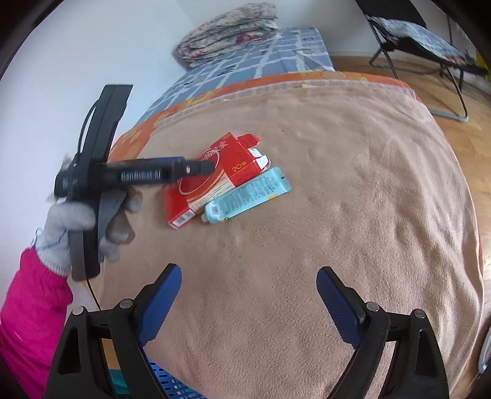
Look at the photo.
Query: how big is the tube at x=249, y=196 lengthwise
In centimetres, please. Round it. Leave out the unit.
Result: 11
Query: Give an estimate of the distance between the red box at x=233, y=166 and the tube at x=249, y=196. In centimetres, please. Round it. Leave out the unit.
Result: 4
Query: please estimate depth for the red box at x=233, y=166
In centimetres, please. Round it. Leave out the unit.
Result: 22
